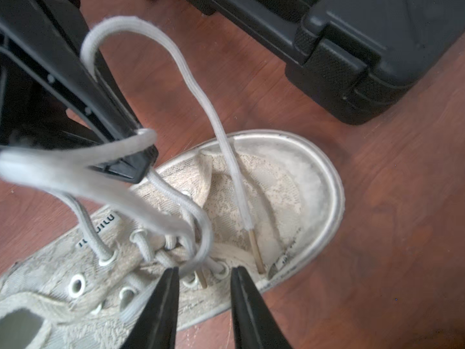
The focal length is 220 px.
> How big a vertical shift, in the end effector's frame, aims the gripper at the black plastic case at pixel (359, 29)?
Up by 9.4 cm.
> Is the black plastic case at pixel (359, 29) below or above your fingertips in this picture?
Above.
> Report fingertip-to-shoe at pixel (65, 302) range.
6.3 cm.
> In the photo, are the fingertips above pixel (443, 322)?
Yep.
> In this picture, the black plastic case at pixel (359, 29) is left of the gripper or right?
Right.
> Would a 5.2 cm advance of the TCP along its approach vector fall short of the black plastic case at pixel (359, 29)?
Yep.
